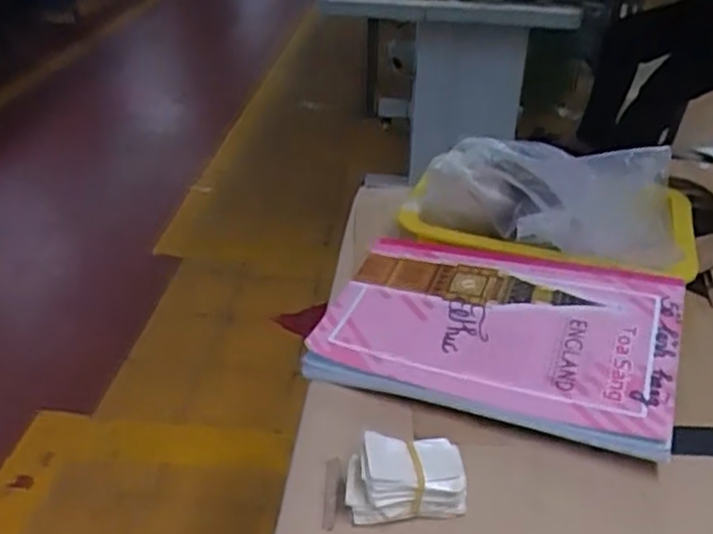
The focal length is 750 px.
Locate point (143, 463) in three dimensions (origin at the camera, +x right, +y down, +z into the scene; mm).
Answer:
(-392, 363, 1391)

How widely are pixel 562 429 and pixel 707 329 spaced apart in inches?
7.51

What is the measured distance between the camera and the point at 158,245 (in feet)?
6.369

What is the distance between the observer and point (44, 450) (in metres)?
1.390

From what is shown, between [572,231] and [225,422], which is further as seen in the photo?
[225,422]

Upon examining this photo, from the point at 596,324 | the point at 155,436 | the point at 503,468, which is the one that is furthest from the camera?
the point at 155,436

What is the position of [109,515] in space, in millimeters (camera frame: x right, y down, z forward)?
(-429, 432, 1312)

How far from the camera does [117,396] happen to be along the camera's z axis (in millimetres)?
1579

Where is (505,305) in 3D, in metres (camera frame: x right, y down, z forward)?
(0.113, 0.029, 0.565)

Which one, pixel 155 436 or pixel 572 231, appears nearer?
pixel 572 231

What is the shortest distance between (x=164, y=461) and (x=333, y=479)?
3.329 feet

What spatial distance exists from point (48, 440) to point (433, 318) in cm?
108.8

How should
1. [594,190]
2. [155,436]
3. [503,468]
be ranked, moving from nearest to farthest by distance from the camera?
[503,468]
[594,190]
[155,436]

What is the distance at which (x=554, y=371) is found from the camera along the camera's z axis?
505mm

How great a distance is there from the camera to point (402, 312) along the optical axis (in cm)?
56.8

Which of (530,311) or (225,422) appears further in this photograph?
(225,422)

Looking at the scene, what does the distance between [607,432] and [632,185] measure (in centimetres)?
21.4

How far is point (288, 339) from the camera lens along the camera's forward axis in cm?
169.2

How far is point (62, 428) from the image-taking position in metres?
1.435

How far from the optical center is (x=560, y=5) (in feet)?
5.099

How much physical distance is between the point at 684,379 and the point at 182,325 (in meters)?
1.329

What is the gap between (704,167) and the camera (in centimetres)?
71.5

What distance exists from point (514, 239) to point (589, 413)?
0.610ft
